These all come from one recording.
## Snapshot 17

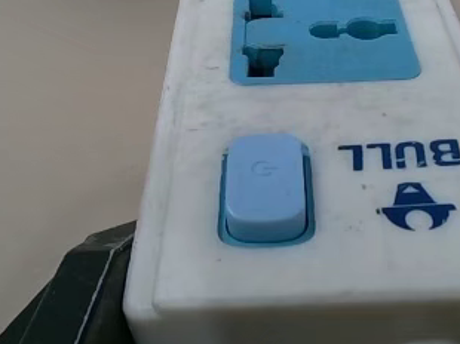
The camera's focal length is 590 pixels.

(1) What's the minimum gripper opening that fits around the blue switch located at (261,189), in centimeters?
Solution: 1.0 cm.
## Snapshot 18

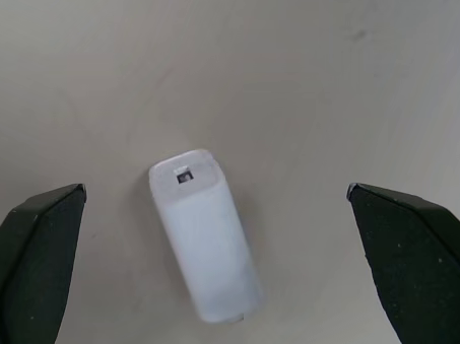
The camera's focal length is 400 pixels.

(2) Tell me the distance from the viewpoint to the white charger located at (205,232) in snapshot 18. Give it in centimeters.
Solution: 11.7 cm.
